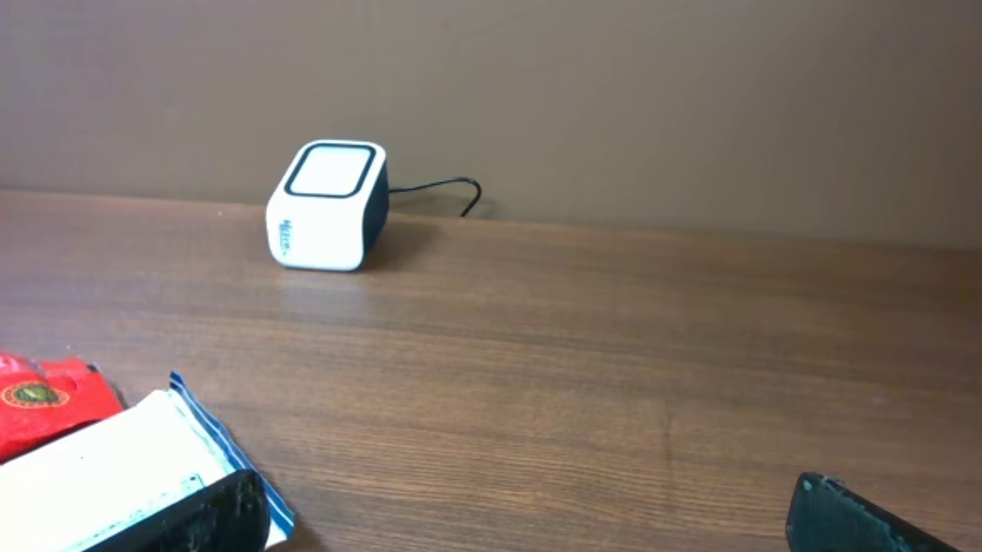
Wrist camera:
Which way is the red packet from the fingertips, left or right, and how far?
=> 10.6 inches left
What depth would a depth sensor at the camera report for the red packet?
=> 12.0 inches
